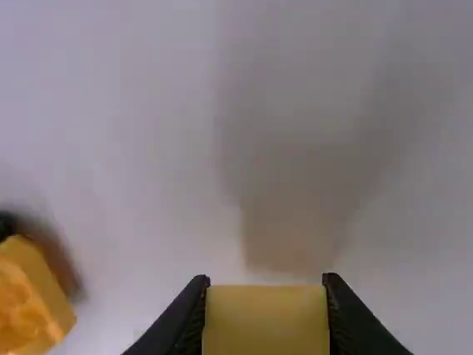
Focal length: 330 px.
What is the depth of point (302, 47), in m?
0.08
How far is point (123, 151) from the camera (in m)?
0.10
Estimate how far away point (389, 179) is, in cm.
9.4
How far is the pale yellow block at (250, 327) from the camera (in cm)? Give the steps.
Physical span: about 3.2 cm
Edge pixels: (205, 327), (327, 327)
Span in the image = 327 - 205 = 122 px
Depth = focal length * physical span / span in the image = 330 * 3.2 / 122 = 8.7 cm
